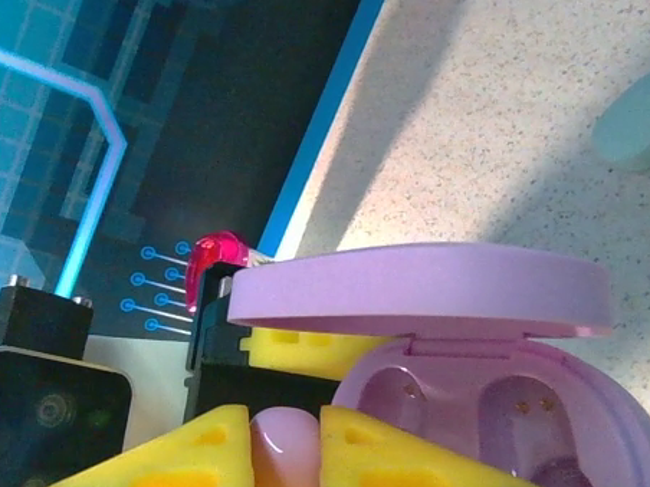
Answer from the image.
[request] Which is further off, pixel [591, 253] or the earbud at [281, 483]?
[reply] Pixel [591, 253] is more distant.
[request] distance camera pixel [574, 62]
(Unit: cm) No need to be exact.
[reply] It's about 40 centimetres away.
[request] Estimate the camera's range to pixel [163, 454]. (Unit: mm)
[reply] Depth: 73 millimetres.
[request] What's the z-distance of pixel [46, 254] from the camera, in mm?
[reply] Depth: 632 millimetres.
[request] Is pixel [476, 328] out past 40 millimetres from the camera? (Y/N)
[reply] Y
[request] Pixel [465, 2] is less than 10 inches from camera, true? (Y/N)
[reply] N
